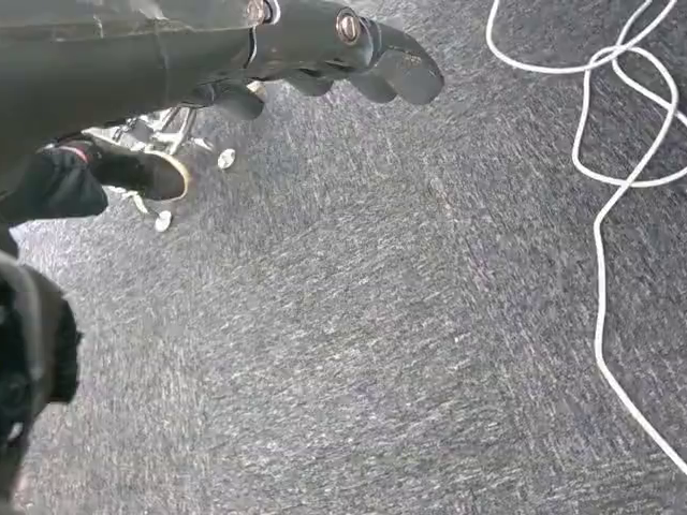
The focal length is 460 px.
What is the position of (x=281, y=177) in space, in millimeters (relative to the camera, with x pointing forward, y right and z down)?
(853, -115, -148)

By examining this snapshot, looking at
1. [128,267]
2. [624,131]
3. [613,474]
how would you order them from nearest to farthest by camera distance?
[613,474], [624,131], [128,267]

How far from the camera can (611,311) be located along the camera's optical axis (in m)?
0.52

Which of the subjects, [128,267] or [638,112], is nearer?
[638,112]

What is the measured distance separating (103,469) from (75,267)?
1.667ft

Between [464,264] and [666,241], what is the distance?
22.6 cm

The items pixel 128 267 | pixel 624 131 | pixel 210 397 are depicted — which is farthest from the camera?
pixel 128 267

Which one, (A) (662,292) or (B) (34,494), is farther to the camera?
(B) (34,494)

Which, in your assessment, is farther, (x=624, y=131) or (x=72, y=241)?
(x=72, y=241)

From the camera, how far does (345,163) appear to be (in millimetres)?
792

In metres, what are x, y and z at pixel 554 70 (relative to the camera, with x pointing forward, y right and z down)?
(0.615, 0.280, -0.250)

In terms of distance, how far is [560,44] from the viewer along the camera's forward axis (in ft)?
2.19

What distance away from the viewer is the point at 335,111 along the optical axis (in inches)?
33.24

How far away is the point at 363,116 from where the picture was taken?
807 millimetres

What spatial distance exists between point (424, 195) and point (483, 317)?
207 mm

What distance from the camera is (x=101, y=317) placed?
0.98 m

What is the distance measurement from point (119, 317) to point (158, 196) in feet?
0.91

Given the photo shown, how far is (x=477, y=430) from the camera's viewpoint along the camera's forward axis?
0.54 meters

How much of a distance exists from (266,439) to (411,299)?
0.972 feet

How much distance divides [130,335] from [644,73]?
956mm

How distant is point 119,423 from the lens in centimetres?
83.1

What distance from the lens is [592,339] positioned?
51.4 cm

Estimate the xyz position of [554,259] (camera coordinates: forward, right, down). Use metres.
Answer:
(0.567, 0.257, 0.002)
